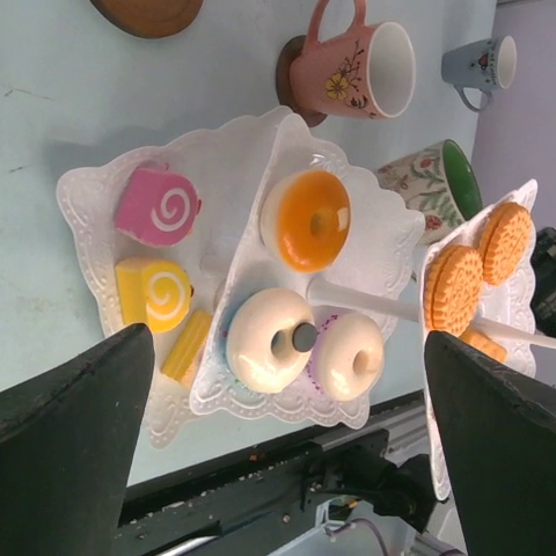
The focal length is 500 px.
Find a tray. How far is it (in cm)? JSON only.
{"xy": [504, 301], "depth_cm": 32.0}
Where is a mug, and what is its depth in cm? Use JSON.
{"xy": [351, 72], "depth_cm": 43.1}
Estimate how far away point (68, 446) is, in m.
0.10
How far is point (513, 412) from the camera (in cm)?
8.7
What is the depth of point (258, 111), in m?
0.48
